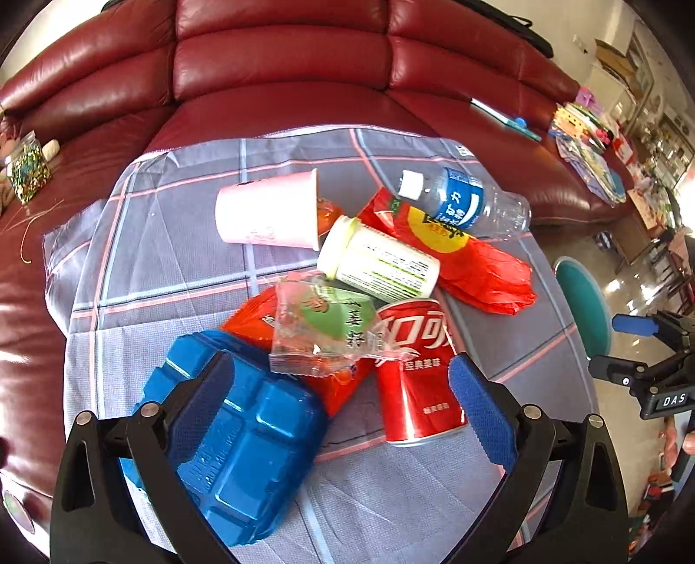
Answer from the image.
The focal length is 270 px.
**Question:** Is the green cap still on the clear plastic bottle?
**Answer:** The bottle does have a cap on, but it's white, not green.

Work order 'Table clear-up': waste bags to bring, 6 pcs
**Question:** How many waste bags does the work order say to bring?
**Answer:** The work order says to bring 6 waste bags.

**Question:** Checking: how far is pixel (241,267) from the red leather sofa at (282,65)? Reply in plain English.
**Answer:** distance from pixel (241,267) to the red leather sofa at (282,65) is roughly 737 mm

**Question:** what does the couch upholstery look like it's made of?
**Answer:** Leather or faux leather

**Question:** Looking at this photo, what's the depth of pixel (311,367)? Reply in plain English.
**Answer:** The z-distance from the camera to pixel (311,367) is 131 mm.

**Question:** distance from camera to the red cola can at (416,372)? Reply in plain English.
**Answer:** The red cola can at (416,372) has a depth from the camera of 150 mm.

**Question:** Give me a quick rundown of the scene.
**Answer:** A pile of empty-looking packaging, including a cup, a bottle, a can, wrappers and a blue compartment container, sits on a plaid cloth. A dark red sofa curves around behind it, with a cluttered room off to the right. Black gripper jaws with blue pads reach in from the bottom edge.

